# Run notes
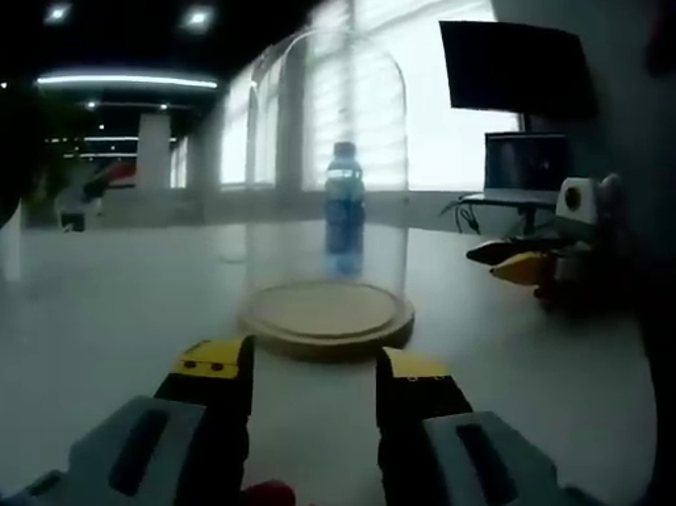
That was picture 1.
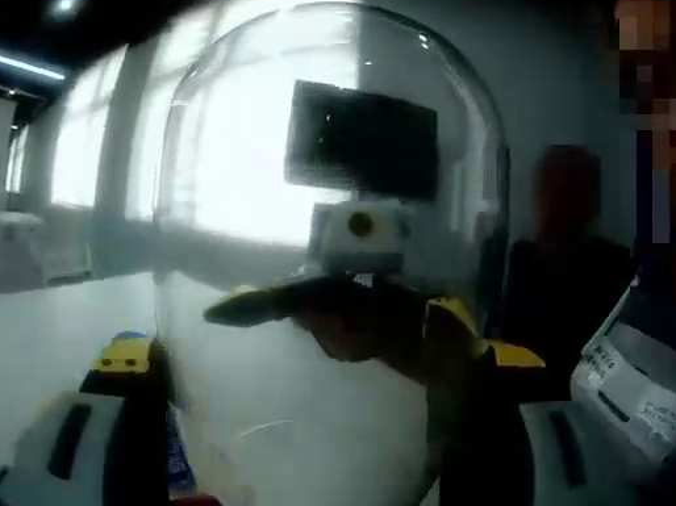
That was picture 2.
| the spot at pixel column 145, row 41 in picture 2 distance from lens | 157.5 cm. |
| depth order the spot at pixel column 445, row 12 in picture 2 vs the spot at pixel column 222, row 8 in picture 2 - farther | The spot at pixel column 222, row 8 in picture 2. |
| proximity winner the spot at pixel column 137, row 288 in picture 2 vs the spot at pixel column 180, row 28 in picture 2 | The spot at pixel column 137, row 288 in picture 2. |
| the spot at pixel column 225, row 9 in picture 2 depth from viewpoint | 137.0 cm. |
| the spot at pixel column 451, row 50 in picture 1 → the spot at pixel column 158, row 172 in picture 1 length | 481.6 cm. |
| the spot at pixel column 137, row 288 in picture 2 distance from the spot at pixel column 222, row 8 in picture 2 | 208.5 cm. |
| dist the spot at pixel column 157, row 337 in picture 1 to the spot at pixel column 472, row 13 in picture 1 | 184.6 cm. |
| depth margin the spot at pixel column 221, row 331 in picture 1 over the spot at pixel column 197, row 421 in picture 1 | 18.1 cm. |
